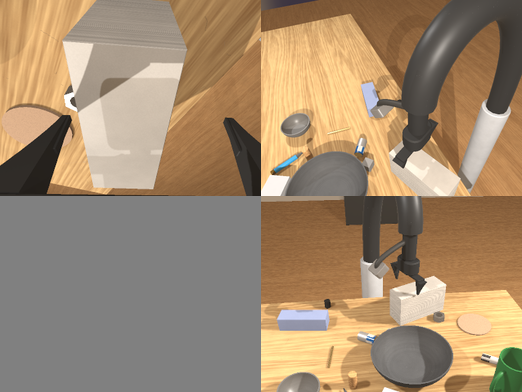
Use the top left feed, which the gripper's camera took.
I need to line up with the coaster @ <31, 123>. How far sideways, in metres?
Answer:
Close to 0.168 m left.
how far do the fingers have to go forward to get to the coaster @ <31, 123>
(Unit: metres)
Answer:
Still 0.090 m.
